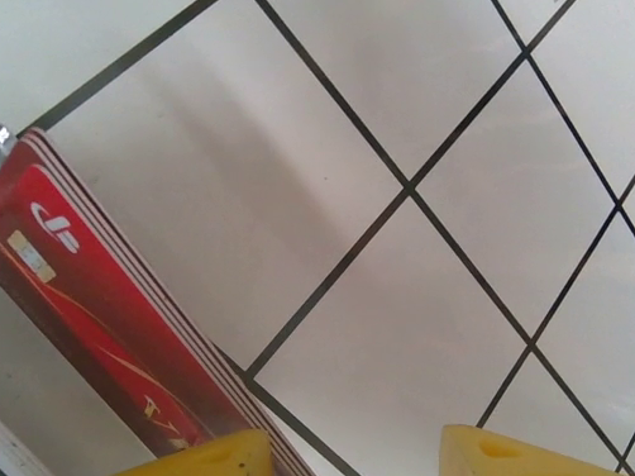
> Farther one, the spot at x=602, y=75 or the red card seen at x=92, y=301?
the spot at x=602, y=75
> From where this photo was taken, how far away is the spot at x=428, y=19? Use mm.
216 mm
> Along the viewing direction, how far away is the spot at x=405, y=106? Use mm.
208 mm
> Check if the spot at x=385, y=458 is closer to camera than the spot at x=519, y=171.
yes
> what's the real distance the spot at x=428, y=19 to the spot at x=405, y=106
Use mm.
41 mm
